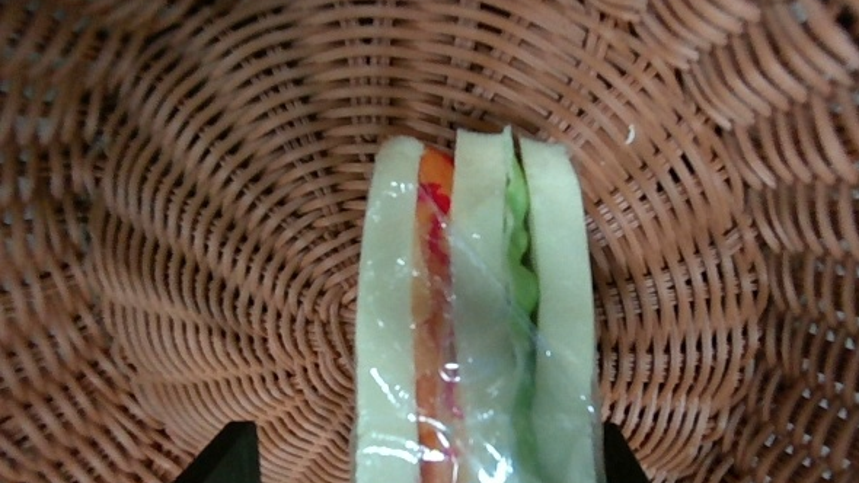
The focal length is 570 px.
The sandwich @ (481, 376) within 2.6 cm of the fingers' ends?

No.

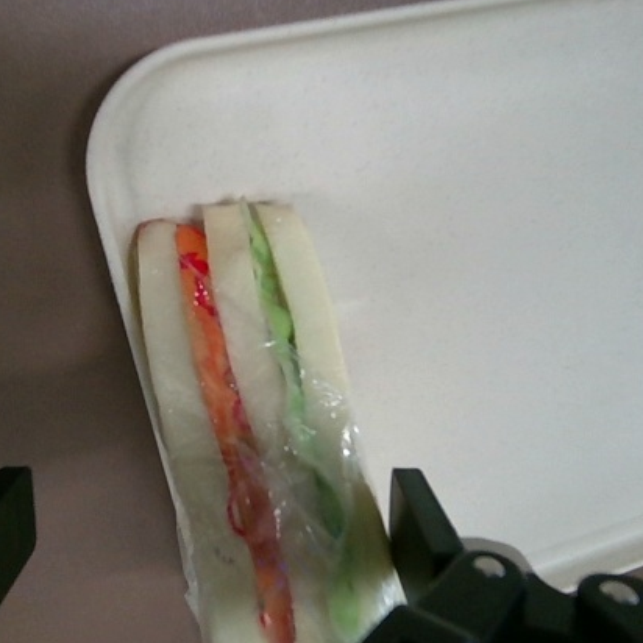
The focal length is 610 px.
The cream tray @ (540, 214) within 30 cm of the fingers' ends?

Yes.

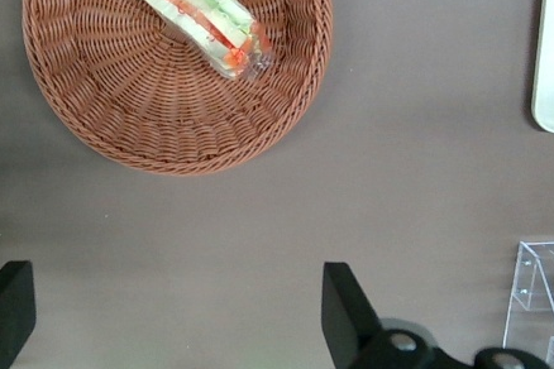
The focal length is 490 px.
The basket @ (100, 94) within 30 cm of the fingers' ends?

No.

